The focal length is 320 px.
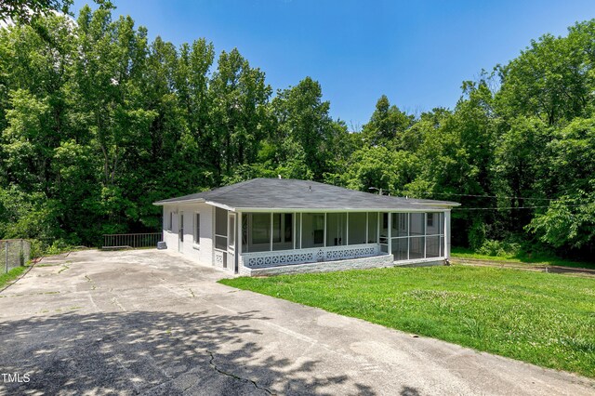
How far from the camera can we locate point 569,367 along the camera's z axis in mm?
4254

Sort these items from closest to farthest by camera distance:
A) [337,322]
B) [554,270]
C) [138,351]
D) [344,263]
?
[138,351], [337,322], [344,263], [554,270]

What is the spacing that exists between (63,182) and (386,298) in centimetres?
2233

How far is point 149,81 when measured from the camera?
25.9m

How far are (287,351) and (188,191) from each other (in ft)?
75.6

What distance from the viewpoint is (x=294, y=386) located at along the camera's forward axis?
12.7 feet

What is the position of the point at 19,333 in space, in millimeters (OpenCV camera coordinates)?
(-4768, 2324, 5582)

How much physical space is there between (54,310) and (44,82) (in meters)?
19.8

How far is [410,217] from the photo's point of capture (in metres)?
18.4

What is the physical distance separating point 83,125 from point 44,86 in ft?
9.92

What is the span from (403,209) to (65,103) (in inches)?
840

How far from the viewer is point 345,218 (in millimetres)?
17281

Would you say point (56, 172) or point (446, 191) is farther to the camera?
point (446, 191)

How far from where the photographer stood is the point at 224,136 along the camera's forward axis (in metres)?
30.4

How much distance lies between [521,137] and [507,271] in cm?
1163

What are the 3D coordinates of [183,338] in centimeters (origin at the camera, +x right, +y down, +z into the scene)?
(-189, 234, 540)

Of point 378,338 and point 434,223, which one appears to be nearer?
point 378,338

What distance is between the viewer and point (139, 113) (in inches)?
847

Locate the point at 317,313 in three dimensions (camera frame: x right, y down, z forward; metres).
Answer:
(0.42, 2.46, 6.90)

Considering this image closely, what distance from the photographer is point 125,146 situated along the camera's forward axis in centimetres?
2403

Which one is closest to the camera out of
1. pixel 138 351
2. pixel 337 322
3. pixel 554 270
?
pixel 138 351

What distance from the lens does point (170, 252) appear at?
1727cm

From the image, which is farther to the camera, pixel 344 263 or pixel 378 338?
pixel 344 263
